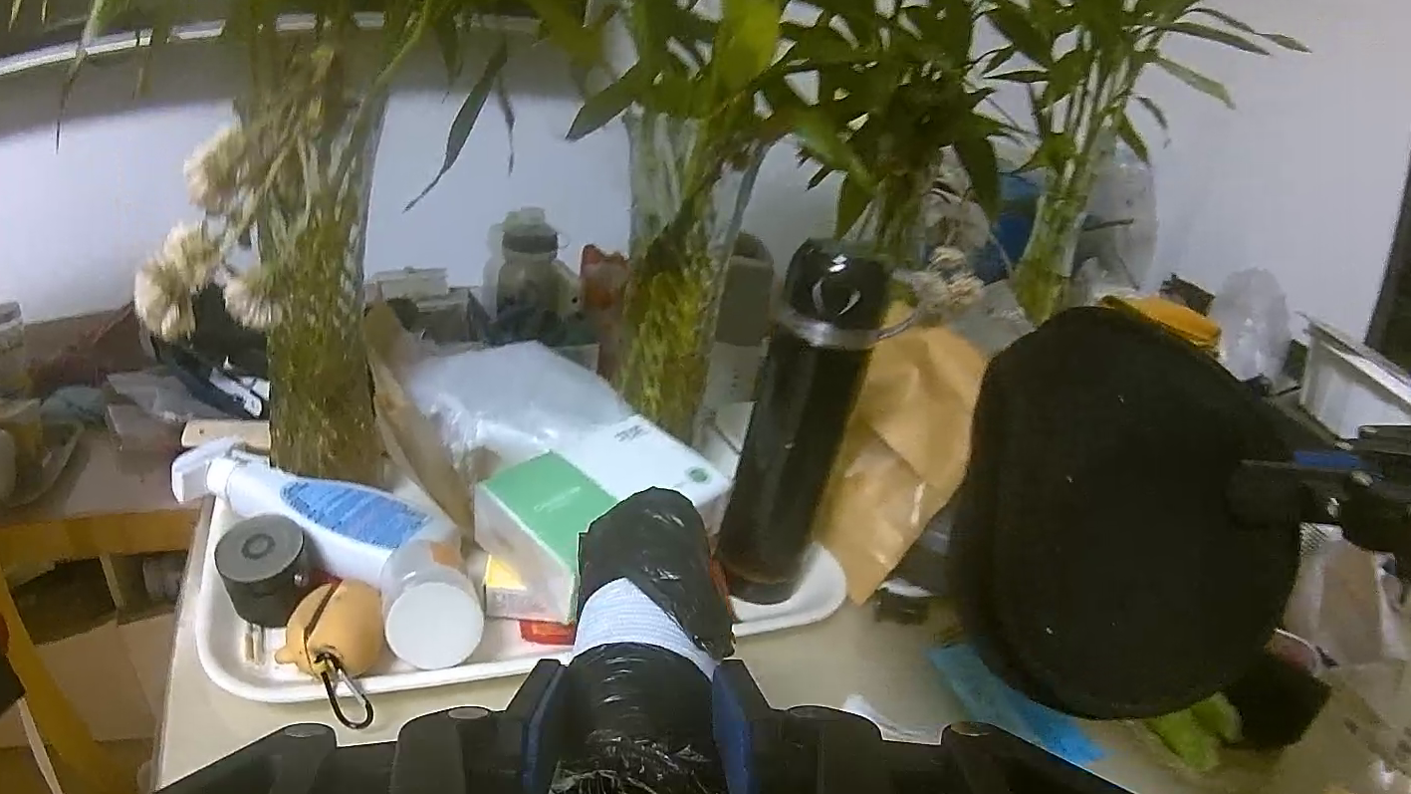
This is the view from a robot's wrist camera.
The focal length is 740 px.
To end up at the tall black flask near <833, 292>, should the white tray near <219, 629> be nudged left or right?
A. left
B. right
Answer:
B
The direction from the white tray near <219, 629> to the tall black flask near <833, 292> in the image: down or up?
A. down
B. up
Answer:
B
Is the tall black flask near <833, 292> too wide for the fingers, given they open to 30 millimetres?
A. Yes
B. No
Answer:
A
